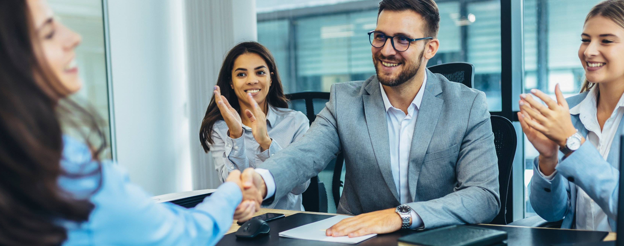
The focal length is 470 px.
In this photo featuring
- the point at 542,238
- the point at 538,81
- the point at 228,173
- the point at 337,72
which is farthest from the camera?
the point at 337,72

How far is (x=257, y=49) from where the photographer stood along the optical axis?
8.71 ft

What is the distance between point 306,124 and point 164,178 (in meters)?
2.01

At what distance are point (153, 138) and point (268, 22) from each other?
148 centimetres

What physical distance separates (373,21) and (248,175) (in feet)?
9.14

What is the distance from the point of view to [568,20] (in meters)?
3.23

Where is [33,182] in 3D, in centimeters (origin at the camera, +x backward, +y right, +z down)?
(-63, -37, 8)

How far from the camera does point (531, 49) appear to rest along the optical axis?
3346mm

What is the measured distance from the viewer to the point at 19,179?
0.62 meters

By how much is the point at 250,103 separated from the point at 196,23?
203 centimetres

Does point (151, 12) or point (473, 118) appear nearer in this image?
point (473, 118)

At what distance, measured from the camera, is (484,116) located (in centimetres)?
174

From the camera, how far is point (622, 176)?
0.83 m

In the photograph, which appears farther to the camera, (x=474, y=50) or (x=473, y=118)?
(x=474, y=50)

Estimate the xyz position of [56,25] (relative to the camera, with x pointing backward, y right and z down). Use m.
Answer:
(-0.72, -0.39, -0.15)

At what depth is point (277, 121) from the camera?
2.58 m

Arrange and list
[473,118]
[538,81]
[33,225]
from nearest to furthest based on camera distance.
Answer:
1. [33,225]
2. [473,118]
3. [538,81]

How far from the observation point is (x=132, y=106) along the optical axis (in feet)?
12.5

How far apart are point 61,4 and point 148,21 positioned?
66 cm

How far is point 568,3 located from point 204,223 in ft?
10.6

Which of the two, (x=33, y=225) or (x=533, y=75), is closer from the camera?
(x=33, y=225)

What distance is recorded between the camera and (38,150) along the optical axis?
2.06ft

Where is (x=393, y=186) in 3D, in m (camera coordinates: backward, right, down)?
(-1.73, 0.31, 0.24)
